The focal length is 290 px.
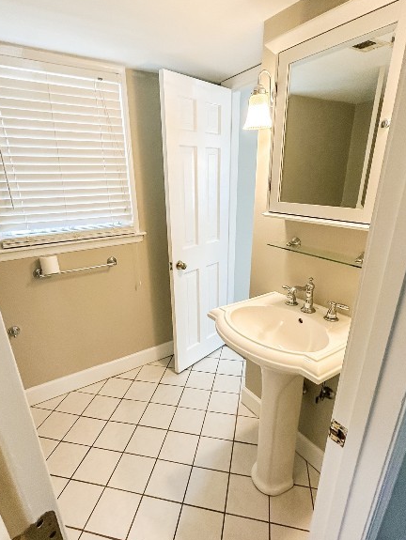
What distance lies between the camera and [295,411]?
1.29 m

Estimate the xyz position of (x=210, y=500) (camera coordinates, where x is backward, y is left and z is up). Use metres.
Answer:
(-1.30, -0.03, -1.10)

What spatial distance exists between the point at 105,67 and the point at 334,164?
4.86ft

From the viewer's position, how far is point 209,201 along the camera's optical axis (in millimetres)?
2159

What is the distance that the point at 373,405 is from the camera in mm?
559

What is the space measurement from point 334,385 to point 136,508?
109 centimetres

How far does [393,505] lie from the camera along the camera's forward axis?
71 centimetres

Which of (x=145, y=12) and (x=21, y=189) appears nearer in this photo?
(x=145, y=12)

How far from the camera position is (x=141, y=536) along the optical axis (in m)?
1.16

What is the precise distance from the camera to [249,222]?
270 centimetres

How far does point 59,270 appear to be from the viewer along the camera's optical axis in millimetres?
1860

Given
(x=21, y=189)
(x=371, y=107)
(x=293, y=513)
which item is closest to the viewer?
(x=371, y=107)

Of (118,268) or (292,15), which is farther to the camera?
(118,268)

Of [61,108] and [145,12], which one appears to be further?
[61,108]

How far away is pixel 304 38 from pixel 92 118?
1259 millimetres

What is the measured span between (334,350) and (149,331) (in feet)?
5.41

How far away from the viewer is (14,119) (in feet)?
5.36

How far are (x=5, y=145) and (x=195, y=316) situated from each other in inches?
62.9

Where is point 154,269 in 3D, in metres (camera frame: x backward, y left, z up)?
(-2.30, 0.39, 0.00)

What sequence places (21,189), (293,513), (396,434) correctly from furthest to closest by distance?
1. (21,189)
2. (293,513)
3. (396,434)

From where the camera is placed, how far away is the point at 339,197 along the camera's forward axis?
1180mm

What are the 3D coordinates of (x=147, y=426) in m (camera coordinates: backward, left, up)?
(-1.73, 0.35, -0.98)

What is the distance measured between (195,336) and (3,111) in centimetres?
186
